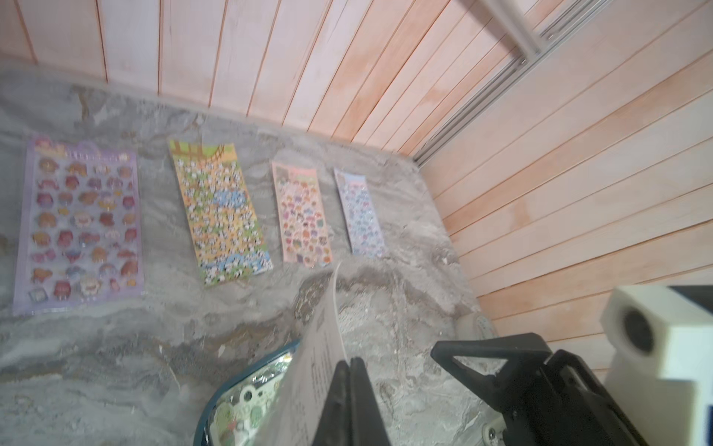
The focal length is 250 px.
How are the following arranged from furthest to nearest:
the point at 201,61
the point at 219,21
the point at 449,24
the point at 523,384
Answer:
the point at 449,24 → the point at 201,61 → the point at 219,21 → the point at 523,384

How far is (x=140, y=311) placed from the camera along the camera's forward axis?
27.1 centimetres

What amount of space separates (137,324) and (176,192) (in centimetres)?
16.5

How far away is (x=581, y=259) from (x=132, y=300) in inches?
31.46

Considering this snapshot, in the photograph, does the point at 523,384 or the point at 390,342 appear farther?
the point at 390,342

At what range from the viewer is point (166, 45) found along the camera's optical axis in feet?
1.212

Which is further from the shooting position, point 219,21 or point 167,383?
point 219,21

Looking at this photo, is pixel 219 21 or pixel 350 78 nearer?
pixel 219 21

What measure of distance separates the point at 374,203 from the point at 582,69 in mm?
517

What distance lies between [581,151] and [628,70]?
0.487 feet

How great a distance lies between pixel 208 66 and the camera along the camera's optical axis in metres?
0.411

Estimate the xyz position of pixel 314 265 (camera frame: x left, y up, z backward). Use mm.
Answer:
(72, -68, -423)

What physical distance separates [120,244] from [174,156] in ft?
0.449

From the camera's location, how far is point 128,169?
1.064 ft

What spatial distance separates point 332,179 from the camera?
1.781 feet

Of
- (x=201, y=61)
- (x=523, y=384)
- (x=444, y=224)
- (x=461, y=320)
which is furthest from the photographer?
(x=444, y=224)

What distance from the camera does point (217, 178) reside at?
38.9cm

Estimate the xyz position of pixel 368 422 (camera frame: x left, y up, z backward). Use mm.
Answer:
(-3, -48, -64)

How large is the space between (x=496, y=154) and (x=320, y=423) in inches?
29.92

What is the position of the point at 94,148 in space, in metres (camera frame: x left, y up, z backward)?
(0.334, 0.089, -0.312)

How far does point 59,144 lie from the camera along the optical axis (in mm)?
295

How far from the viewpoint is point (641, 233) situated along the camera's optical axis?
19.53 inches

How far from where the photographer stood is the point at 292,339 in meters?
0.351
